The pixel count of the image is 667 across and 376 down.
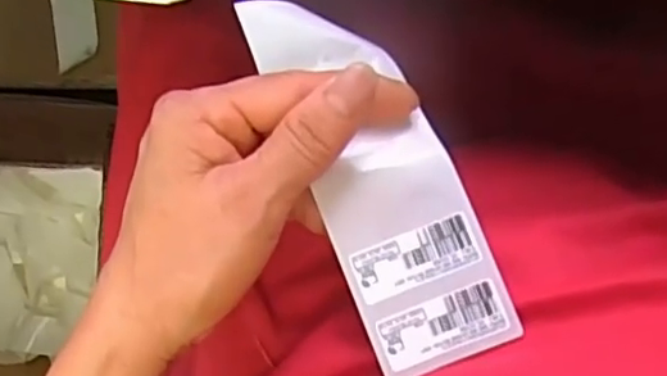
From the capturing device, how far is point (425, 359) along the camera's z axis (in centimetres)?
26.8

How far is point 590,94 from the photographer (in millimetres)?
406

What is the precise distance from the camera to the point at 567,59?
41.3 cm

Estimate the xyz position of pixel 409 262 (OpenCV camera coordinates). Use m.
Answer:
(0.027, 0.027, 0.272)

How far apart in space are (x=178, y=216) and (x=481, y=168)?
18.2cm

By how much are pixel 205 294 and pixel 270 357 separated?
9.0 cm

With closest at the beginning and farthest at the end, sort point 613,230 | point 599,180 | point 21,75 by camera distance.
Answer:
1. point 613,230
2. point 599,180
3. point 21,75

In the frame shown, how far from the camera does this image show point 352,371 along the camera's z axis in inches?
11.01

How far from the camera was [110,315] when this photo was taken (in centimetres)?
24.3

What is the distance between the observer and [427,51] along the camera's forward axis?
0.438m

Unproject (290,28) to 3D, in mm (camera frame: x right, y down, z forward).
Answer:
(-17, -60, 289)

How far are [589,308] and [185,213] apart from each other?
0.466 ft

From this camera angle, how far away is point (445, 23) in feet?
1.428

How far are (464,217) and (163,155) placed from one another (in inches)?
4.30

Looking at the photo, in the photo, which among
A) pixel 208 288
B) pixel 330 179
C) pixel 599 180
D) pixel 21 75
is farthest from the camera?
pixel 21 75

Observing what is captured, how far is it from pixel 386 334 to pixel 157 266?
86mm

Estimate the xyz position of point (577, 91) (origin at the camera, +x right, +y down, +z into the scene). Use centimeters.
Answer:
(12.6, -4.9, 40.9)

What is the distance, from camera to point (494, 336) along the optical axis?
270mm

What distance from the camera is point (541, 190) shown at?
0.344 metres

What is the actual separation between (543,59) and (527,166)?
73 mm

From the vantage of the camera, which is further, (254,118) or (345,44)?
(345,44)

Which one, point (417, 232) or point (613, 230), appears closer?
point (417, 232)

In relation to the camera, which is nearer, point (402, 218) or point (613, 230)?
point (402, 218)
